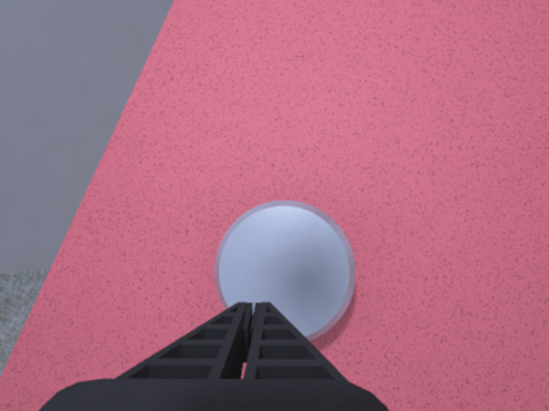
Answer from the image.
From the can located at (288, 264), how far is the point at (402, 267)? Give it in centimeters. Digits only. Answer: 8.1
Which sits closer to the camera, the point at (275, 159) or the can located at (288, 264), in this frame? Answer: can located at (288, 264)
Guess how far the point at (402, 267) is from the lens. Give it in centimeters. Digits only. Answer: 22.7
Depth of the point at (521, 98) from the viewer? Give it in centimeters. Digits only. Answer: 22.5
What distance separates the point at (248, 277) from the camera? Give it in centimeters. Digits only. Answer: 20.5
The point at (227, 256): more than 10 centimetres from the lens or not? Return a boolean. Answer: true
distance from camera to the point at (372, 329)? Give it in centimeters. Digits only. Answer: 22.6
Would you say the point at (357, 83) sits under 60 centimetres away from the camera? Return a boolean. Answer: true
